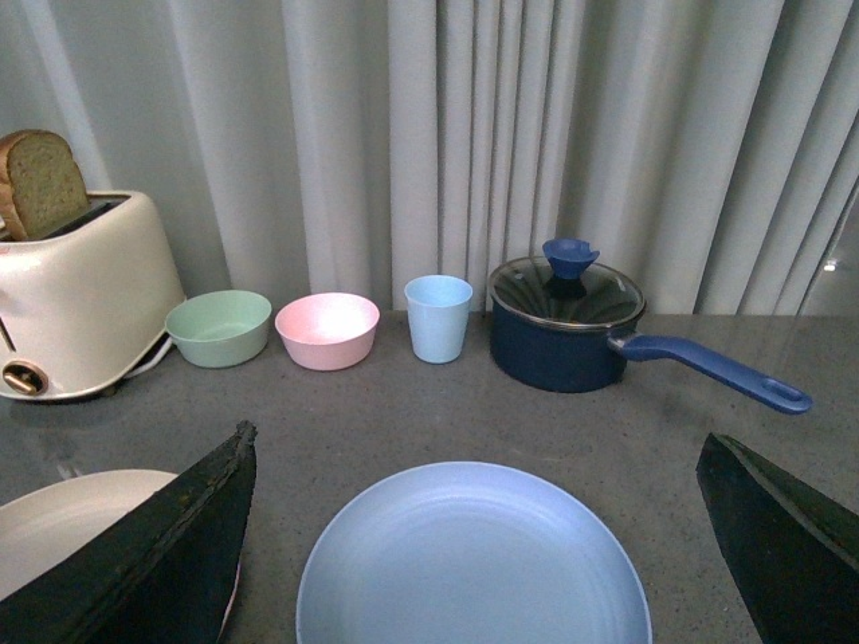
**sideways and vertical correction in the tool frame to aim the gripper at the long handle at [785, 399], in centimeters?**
26.8cm to the right / 18.5cm down.

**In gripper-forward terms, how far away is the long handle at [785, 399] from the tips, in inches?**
10.0in.

